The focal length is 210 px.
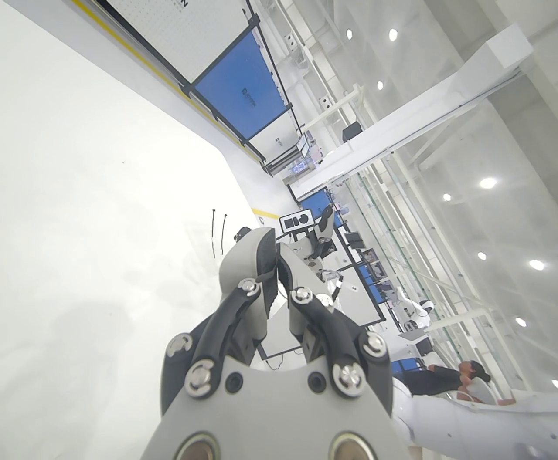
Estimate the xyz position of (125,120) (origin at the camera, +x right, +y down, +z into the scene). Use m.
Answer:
(-0.270, -0.222, 0.359)

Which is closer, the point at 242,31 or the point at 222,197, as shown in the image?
the point at 222,197

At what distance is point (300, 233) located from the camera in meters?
0.381

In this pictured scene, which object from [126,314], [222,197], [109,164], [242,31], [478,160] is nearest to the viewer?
[126,314]

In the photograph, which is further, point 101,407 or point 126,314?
point 126,314

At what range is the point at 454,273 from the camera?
12.845 feet

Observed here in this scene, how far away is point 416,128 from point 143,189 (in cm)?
322.5

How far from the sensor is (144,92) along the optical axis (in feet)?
4.723

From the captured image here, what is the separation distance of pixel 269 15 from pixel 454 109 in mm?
4093

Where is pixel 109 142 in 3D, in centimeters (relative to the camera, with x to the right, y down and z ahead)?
(-25.6, -15.4, 30.6)

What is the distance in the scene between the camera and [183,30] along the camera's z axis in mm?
1573

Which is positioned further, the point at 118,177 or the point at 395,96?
the point at 395,96

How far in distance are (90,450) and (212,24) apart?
8.201 feet

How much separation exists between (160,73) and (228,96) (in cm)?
75.4

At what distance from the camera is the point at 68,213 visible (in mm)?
217

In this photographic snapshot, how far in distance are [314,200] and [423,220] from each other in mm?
2265

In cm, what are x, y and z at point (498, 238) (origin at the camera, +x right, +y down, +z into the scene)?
(334.9, -5.0, 283.2)

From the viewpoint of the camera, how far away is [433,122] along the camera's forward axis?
2332 millimetres

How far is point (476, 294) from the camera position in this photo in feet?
12.340

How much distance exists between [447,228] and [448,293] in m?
1.574

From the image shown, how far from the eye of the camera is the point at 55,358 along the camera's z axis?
157 millimetres

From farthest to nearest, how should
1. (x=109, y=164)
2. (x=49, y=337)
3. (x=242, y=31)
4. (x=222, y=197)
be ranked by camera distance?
(x=242, y=31)
(x=222, y=197)
(x=109, y=164)
(x=49, y=337)

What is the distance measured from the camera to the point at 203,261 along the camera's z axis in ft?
1.229
